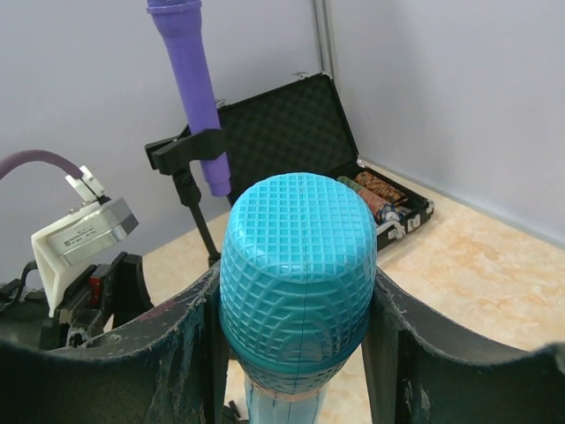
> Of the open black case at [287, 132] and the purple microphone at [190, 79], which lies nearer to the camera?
The purple microphone sits closer.
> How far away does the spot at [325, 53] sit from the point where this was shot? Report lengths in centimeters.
Around 86.9cm.
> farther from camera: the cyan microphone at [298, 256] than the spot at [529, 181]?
Nope.
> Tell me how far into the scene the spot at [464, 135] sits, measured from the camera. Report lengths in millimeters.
680mm from the camera.
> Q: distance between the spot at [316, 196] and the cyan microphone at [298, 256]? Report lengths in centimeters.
It comes to 1.9cm.
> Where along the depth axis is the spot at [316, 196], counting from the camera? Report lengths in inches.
The camera is 3.7in from the spot at [316, 196].
